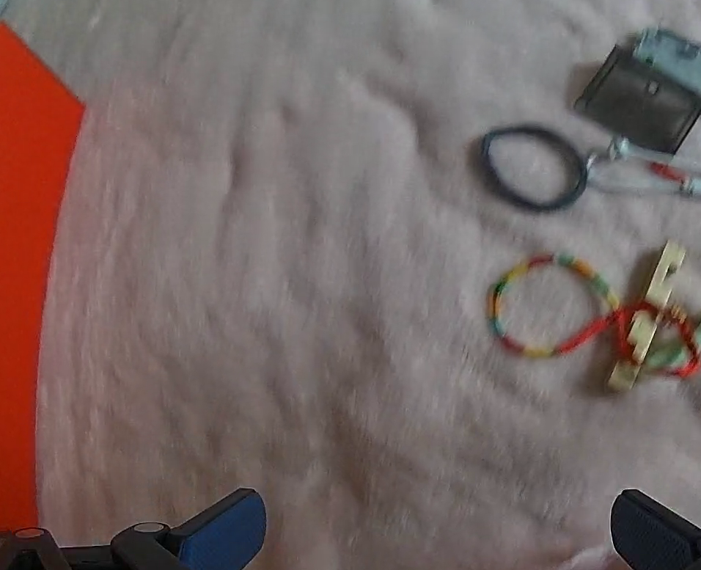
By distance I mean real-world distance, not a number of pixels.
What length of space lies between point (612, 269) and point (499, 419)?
0.092 m

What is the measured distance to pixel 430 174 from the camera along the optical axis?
28.8 centimetres

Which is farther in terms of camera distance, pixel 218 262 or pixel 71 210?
pixel 71 210

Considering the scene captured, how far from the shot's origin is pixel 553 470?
216 mm

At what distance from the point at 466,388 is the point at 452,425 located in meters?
0.018

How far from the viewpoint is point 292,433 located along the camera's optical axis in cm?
25.5

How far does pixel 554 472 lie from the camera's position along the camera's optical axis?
0.215 meters

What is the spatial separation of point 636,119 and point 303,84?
8.05 inches

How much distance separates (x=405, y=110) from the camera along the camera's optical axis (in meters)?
0.310

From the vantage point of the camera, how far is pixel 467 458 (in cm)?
22.9

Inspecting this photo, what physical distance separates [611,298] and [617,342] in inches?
0.84

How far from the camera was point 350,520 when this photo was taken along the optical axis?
0.232 m

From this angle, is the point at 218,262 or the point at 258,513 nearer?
the point at 258,513

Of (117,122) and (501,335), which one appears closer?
(501,335)

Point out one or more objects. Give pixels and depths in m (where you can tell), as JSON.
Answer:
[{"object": "blue hair tie", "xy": [531, 166]}, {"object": "dark square plate", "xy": [640, 96], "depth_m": 0.273}, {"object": "white cable", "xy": [662, 176]}]

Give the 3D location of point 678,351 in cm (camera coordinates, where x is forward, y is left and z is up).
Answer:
(21.8, -14.9, -2.7)

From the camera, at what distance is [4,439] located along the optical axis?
274mm

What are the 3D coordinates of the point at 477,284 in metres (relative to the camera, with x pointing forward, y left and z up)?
(0.258, -0.060, 0.001)
